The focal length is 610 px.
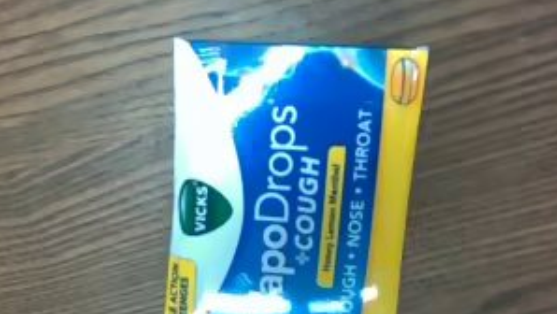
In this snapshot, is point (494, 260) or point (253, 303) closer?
point (253, 303)

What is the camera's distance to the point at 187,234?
0.207 meters

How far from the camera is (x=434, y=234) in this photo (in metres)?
0.241

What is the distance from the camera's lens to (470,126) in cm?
23.5

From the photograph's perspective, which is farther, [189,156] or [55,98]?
[55,98]

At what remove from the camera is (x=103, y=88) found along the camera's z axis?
233 millimetres

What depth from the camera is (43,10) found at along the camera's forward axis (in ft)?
0.751

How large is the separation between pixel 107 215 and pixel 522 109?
6.25 inches

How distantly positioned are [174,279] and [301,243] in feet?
0.150

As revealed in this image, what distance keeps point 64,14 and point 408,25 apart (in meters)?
0.129

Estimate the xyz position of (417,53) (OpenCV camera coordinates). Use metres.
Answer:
(0.042, -0.032, 0.203)

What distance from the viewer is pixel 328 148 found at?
0.669 feet

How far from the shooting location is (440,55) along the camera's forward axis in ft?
0.761

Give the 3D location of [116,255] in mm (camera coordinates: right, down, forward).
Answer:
(-67, 40, 242)

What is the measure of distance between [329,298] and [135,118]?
99 millimetres

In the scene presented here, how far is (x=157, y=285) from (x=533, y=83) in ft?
0.517

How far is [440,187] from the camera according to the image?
0.238 meters

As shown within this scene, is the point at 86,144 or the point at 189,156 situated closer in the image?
the point at 189,156

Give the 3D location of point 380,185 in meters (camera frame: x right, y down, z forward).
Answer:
(0.031, 0.010, 0.206)

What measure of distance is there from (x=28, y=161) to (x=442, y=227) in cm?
16.3

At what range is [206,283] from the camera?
0.688 ft
